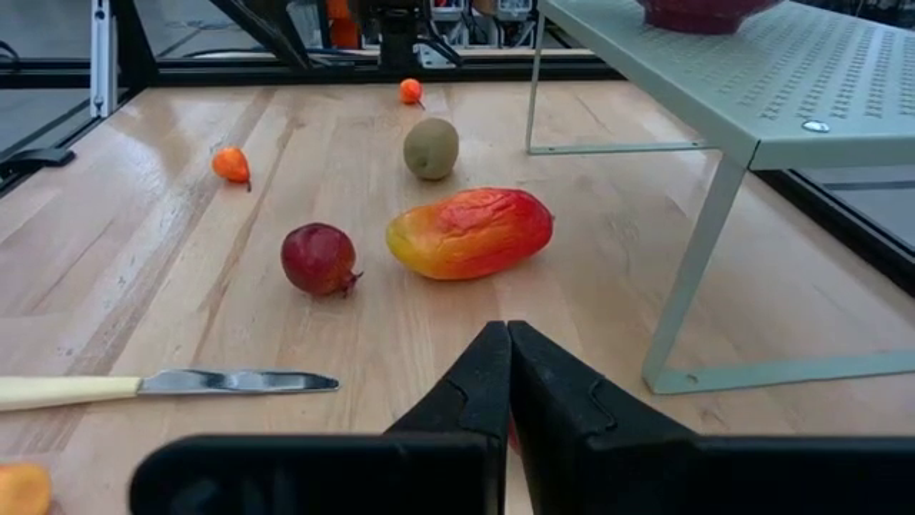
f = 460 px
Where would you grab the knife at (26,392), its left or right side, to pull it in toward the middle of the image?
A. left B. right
B
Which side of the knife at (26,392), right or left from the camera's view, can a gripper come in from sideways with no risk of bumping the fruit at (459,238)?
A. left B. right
A
